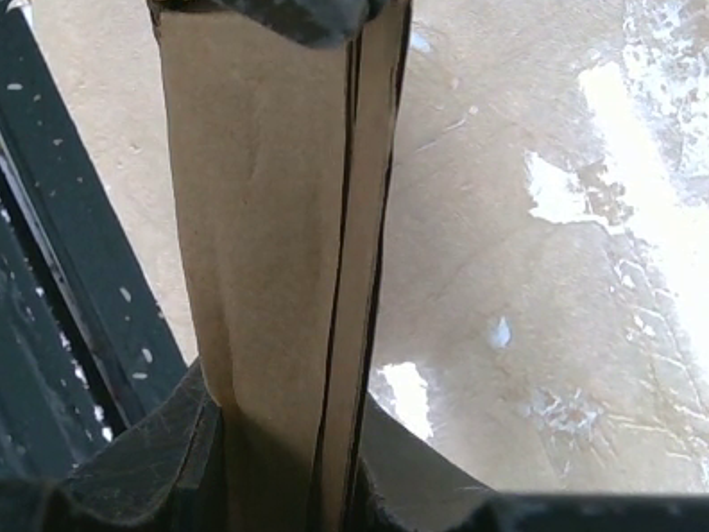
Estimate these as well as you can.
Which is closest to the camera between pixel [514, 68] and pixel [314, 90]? Pixel [314, 90].
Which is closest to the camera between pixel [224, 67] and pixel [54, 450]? Pixel [224, 67].
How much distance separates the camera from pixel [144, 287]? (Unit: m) About 0.256 m.
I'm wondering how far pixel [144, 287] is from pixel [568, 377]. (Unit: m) About 0.150 m.
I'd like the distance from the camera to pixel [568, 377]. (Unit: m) About 0.232 m.
